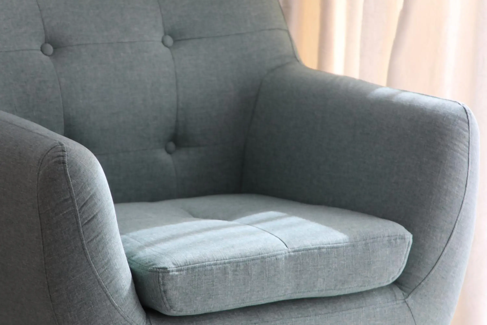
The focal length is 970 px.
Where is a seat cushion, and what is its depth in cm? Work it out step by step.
Pixel: (254, 250)
Endpoints: (125, 250), (407, 250)
Size in the image = 407 − 125 = 282 px
Actual size ≈ 50.0 cm
Distance = focal length × actual size / size in the image = 970 × 50.0 / 282 = 172.0 cm
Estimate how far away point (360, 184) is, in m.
1.943
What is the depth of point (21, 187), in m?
1.524
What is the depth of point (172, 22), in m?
2.234
